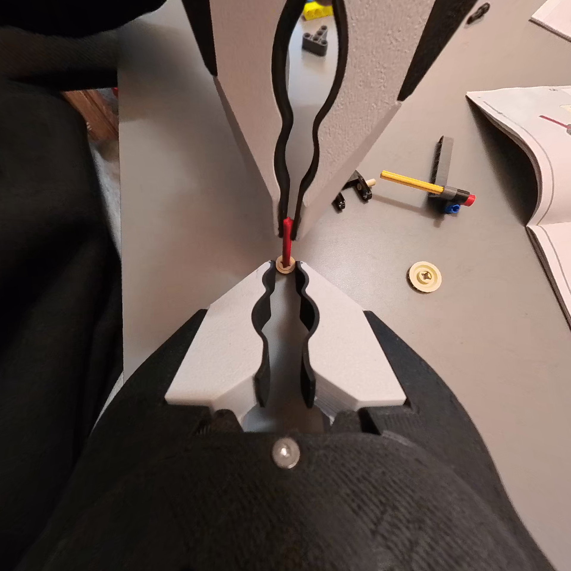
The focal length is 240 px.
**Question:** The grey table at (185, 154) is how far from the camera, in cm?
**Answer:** Roughly 17.8cm.

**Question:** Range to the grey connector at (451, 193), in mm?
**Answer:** 153mm, roughly.

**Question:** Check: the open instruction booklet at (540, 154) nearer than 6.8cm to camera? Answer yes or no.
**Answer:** No.

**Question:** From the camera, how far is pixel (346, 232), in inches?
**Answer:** 6.5in from the camera.

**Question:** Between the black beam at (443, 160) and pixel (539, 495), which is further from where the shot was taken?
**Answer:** The black beam at (443, 160).

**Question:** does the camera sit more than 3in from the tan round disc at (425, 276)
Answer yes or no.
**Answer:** Yes.

